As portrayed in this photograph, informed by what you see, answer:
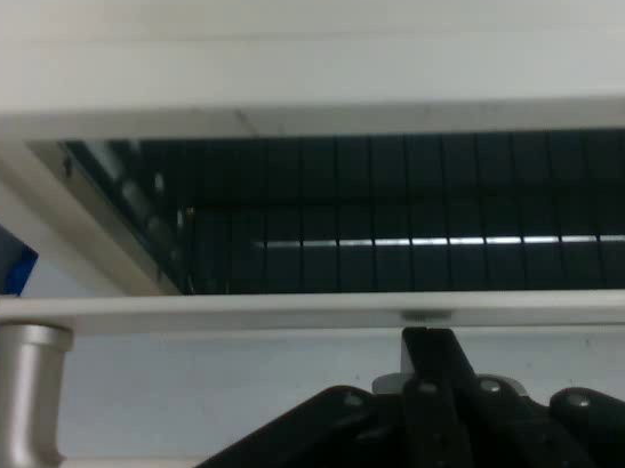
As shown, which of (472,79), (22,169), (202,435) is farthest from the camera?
(202,435)

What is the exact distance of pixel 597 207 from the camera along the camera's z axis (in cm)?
46.4

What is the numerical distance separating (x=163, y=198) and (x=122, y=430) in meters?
0.176

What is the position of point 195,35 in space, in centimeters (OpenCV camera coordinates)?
(-3.0, -5.2, 18.2)

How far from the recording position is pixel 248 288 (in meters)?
0.448

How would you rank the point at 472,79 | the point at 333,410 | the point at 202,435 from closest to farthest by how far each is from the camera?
the point at 333,410, the point at 472,79, the point at 202,435

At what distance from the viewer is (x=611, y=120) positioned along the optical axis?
7.22 inches

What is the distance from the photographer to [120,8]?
185mm

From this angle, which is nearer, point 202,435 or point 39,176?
point 39,176

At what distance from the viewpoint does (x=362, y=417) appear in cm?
12.8

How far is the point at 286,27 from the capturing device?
18.2cm

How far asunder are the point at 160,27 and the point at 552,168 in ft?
1.166

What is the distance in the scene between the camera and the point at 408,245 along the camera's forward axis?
46.2 centimetres

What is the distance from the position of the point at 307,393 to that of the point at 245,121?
29.8 centimetres

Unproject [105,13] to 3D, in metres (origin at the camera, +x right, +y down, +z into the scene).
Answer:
(-0.055, -0.058, 0.185)

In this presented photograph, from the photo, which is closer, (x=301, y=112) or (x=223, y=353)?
(x=301, y=112)

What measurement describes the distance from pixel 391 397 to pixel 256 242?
13.03 inches

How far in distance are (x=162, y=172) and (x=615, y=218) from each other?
0.973 feet

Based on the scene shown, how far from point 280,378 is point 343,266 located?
85 millimetres

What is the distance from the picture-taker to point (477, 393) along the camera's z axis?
136 mm

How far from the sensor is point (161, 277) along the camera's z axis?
35.4cm

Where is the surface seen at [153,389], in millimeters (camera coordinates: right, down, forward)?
(-105, 103, 457)

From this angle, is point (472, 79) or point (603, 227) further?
point (603, 227)
